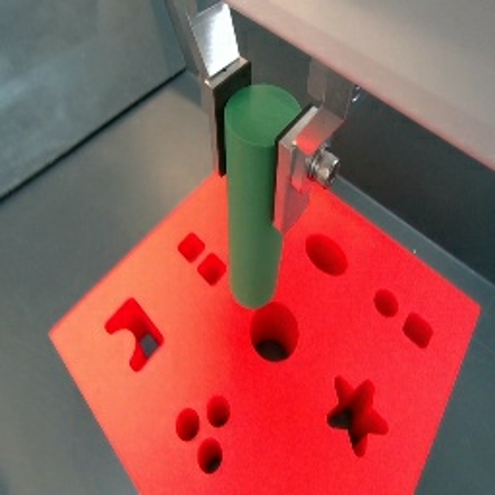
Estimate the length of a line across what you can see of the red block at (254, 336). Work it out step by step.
Physical span ≈ 30.1 cm
Edge pixels: (51, 336), (468, 336)
Span in pixels = 468 − 51 = 417 px
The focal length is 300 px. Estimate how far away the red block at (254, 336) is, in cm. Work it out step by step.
Distance = focal length × physical span ÷ span in pixels = 300 × 30.1 ÷ 417 = 21.7 cm
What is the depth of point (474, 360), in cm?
25.7
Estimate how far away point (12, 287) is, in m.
0.292
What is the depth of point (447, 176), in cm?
28.1
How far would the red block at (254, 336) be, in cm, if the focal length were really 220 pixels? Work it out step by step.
Distance = focal length × physical span ÷ span in pixels = 220 × 30.1 ÷ 417 = 15.9 cm
